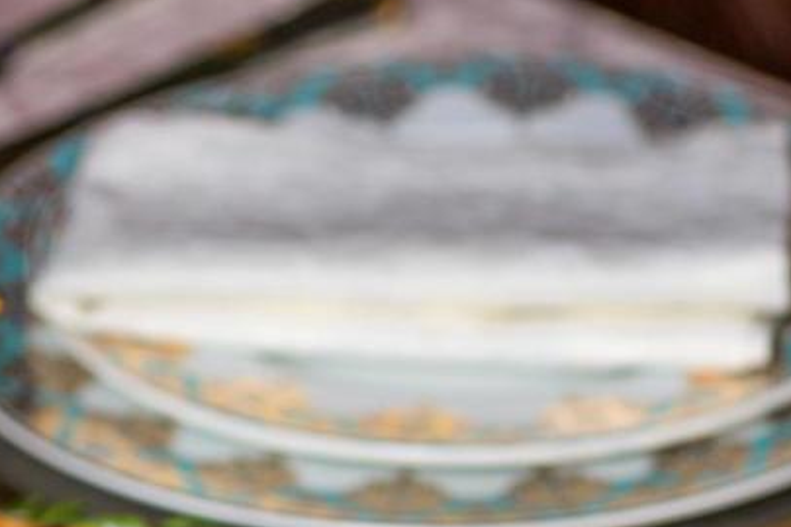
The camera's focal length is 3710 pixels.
Length of the folded white napkin at pixel column 431, row 238? Answer in centimeters. Tell me briefly. Around 19.4 cm, longest side.
